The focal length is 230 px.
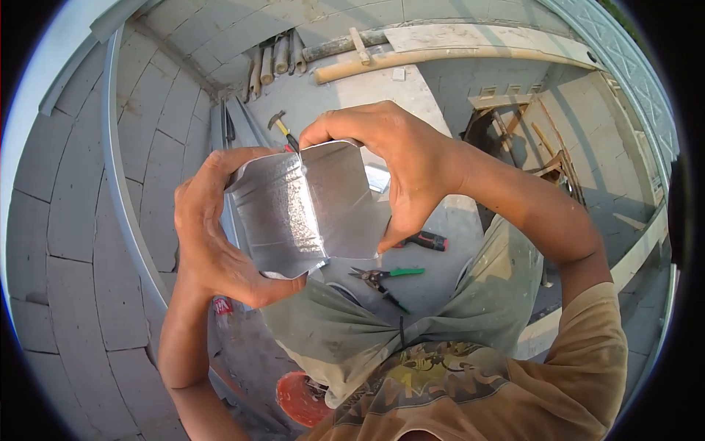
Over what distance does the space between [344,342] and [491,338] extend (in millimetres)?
263

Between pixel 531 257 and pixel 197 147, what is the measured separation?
129.5cm

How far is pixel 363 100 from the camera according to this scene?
82.1 cm

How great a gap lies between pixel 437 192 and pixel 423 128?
0.156 ft

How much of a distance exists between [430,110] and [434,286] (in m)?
0.649

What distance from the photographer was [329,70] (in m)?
0.855

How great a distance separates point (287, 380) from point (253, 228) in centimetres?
67.2

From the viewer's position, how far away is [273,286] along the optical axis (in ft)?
0.482

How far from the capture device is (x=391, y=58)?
800mm

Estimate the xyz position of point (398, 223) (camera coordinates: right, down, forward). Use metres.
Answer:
(0.041, 0.007, 0.161)

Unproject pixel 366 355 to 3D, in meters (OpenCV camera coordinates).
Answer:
(0.045, 0.258, 0.353)

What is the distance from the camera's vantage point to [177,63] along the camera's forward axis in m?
0.739

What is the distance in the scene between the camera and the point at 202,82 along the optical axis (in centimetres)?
95.4

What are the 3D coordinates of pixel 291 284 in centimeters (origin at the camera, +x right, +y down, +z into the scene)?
(-3.6, 4.9, 15.1)

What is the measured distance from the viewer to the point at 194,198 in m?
0.109

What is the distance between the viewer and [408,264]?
67.8 centimetres

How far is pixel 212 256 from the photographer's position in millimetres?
124

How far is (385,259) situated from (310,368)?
43.4 cm
